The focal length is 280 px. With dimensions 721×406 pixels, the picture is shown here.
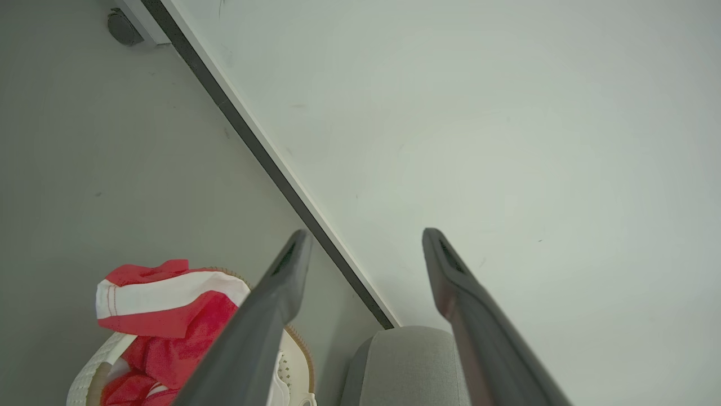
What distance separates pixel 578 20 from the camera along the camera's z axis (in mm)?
492

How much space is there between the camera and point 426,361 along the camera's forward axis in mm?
625

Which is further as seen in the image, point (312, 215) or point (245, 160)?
point (312, 215)

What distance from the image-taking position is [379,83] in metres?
0.614

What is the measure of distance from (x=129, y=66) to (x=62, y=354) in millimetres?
524

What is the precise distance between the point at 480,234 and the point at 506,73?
407 millimetres

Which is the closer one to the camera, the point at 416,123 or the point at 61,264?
the point at 61,264

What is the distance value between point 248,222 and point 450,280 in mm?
661

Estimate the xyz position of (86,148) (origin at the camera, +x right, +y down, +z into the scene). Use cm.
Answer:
(-43.9, -10.5, 42.0)

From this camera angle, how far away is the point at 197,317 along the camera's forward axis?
37.8 cm

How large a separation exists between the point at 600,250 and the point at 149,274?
98.5cm

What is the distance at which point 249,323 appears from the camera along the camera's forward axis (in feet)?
0.226

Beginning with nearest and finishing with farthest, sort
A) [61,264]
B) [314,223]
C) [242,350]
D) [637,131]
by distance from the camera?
[242,350]
[61,264]
[637,131]
[314,223]

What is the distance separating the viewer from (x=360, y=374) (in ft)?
2.242

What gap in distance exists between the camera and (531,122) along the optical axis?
599 mm

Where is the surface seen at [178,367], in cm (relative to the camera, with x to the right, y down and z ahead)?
(-21.8, 18.4, 31.8)

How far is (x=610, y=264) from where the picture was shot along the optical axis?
2.431ft

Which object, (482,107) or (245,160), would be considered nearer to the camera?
(482,107)

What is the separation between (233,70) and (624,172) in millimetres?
953

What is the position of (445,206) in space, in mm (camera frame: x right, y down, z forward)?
(228, -22, 744)

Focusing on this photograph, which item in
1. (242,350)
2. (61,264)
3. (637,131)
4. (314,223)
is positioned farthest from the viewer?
(314,223)

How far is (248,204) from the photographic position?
27.11 inches

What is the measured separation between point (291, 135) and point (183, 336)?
0.522 metres
